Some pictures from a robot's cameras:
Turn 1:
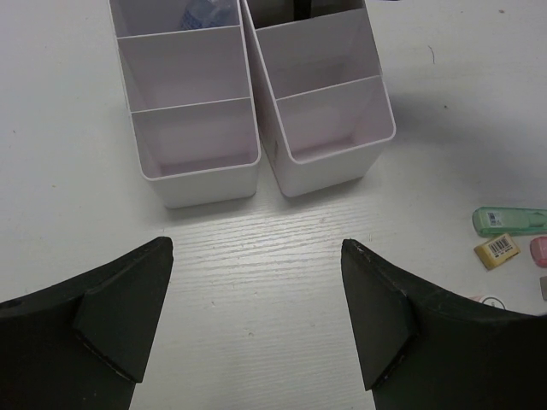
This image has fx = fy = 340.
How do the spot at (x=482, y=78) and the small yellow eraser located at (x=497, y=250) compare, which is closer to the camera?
The small yellow eraser located at (x=497, y=250) sits closer.
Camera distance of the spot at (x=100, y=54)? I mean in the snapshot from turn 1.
It's about 0.382 meters away.
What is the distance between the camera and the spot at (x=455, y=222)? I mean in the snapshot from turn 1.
Close to 0.334 meters.
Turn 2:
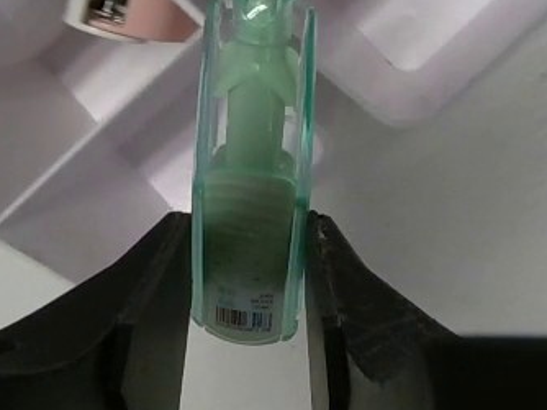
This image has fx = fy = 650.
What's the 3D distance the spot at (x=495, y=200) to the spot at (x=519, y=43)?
Somewhere around 0.060 meters.
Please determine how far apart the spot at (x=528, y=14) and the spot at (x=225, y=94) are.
Estimated: 0.129 meters.
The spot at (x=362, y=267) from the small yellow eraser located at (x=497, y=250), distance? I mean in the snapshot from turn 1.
It's about 0.272 meters.
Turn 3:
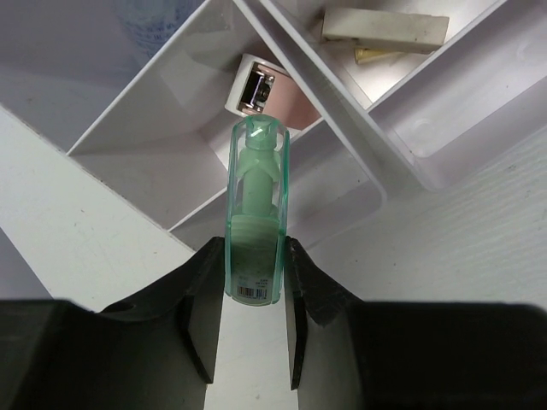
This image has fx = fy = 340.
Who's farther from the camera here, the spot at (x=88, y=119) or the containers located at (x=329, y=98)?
I'd go with the spot at (x=88, y=119).
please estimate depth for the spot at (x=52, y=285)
Approximately 0.346 meters.
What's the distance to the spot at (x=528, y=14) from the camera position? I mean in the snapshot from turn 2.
It's 0.205 meters away.
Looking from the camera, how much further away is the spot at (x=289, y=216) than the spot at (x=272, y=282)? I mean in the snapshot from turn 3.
Close to 0.101 meters.
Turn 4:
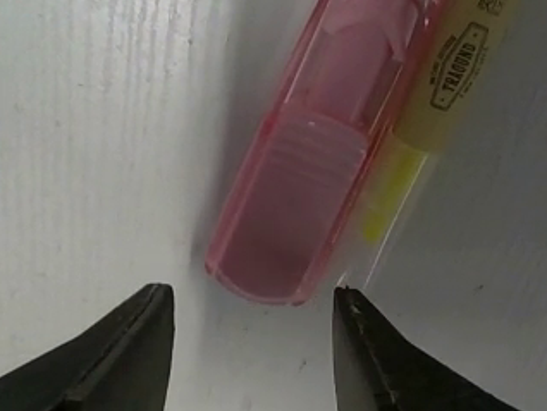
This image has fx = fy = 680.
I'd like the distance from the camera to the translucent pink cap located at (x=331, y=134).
The camera is 0.137 meters from the translucent pink cap located at (x=331, y=134).
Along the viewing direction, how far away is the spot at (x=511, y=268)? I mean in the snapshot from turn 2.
Roughly 0.255 meters.
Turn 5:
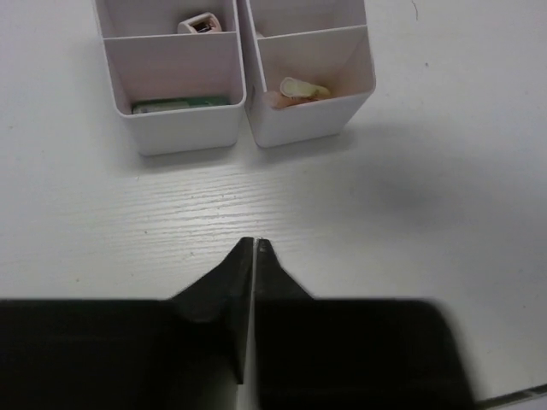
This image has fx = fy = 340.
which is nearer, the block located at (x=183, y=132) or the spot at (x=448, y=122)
Pretty sure it's the block located at (x=183, y=132).
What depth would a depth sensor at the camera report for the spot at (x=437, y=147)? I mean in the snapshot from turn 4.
Approximately 0.141 meters.
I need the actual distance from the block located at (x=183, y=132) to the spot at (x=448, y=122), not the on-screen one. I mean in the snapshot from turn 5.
0.283 meters or so.
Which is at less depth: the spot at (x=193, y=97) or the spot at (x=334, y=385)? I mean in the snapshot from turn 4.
The spot at (x=193, y=97) is nearer the lens.
